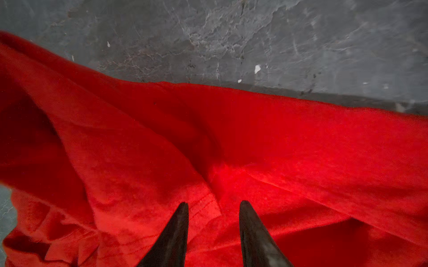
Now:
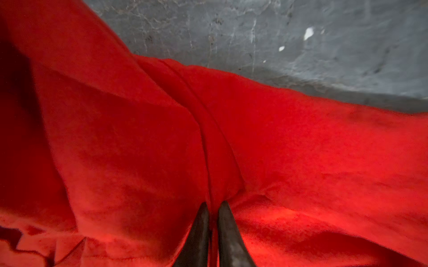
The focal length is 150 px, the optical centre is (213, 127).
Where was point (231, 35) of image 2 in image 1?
[202, 74]
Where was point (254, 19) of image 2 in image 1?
[217, 62]
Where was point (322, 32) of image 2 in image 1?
[267, 67]
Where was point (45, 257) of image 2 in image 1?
[69, 264]
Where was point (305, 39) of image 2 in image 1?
[255, 72]
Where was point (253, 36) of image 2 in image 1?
[218, 74]
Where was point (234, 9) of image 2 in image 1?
[202, 56]
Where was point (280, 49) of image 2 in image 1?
[239, 81]
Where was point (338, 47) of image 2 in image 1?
[280, 77]
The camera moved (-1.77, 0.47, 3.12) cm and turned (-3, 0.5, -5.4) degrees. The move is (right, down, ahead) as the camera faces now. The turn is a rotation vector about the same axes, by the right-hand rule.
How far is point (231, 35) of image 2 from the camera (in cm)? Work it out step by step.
Same point in image 1: (202, 74)
Lens distortion: small, but non-square pixels can throw off triangulation
Estimated depth ≈ 9.4 cm
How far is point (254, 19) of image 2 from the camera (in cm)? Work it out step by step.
Same point in image 1: (217, 62)
Lens distortion: small, but non-square pixels can throw off triangulation
Estimated depth ≈ 9.1 cm
